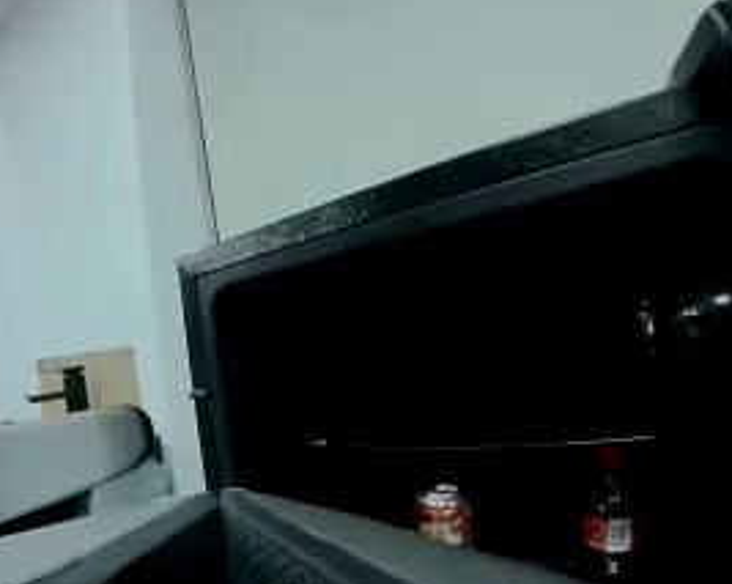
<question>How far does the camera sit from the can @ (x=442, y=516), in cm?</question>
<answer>41.8</answer>
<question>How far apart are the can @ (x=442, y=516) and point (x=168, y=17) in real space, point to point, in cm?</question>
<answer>144.3</answer>
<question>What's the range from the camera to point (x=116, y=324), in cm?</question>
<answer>89.8</answer>
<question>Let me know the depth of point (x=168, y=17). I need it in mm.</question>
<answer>1058</answer>
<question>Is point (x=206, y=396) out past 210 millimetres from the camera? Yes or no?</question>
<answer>Yes.</answer>
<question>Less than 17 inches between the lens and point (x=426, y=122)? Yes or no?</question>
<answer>No.</answer>
